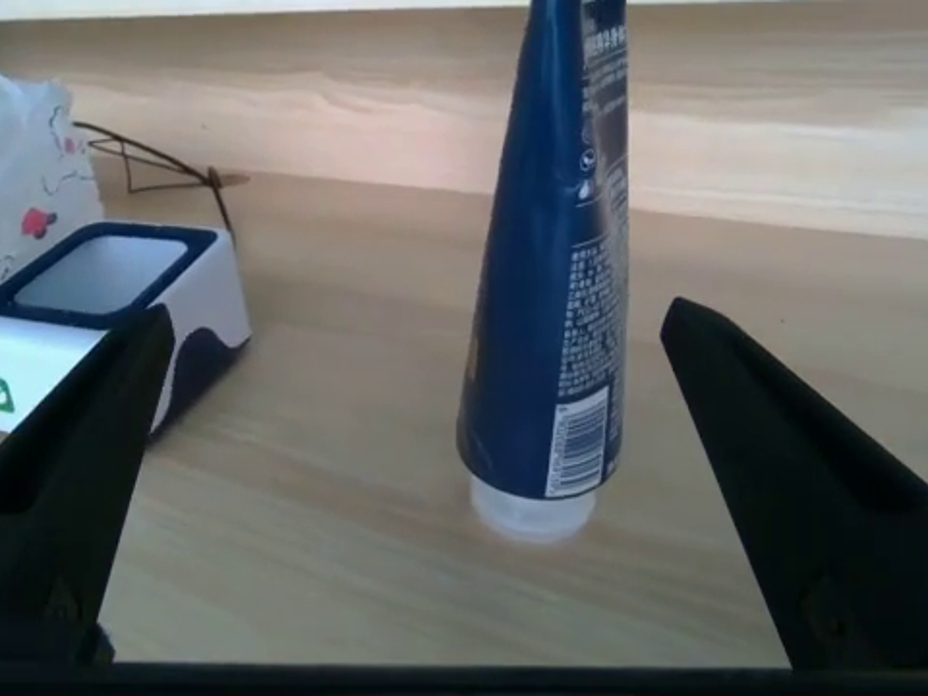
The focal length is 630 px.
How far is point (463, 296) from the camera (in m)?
0.410
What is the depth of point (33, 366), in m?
0.268
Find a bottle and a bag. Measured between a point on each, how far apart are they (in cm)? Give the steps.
Bottle: at (540, 424), depth ≈ 19.1 cm
Bag: at (12, 186), depth ≈ 42.6 cm
Difference across the image ≈ 32.5 cm
Depth difference = 42.6 - 19.1 = 23.5 cm
Straight-line distance = √(difference across the image² + depth difference²) = √(32.5² + 23.5²) = 40.1 cm
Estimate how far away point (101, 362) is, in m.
0.099
